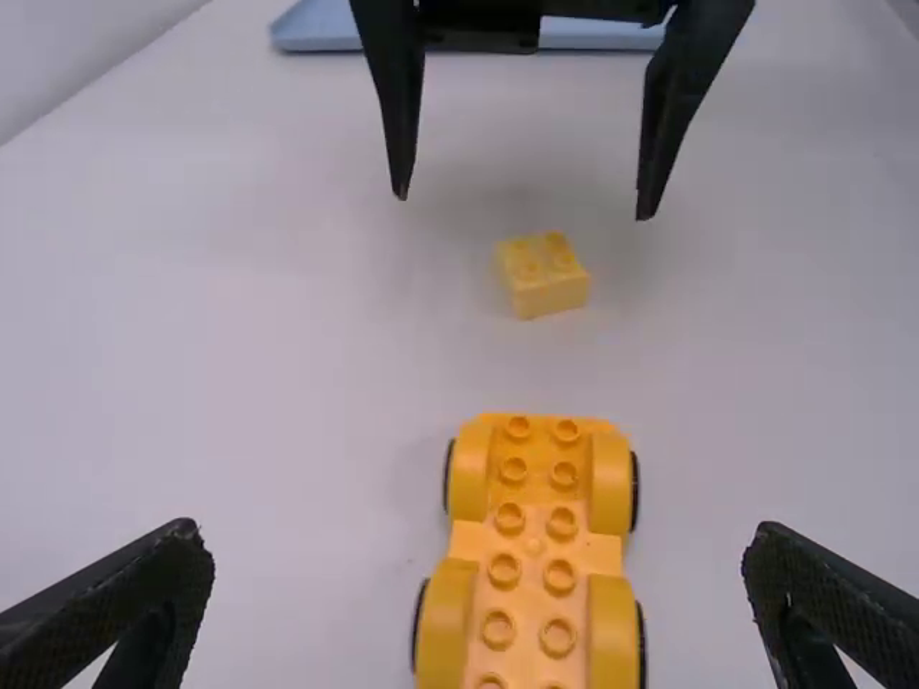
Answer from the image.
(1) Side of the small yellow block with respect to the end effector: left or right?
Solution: right
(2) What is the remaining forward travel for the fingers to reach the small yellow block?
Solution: 165mm
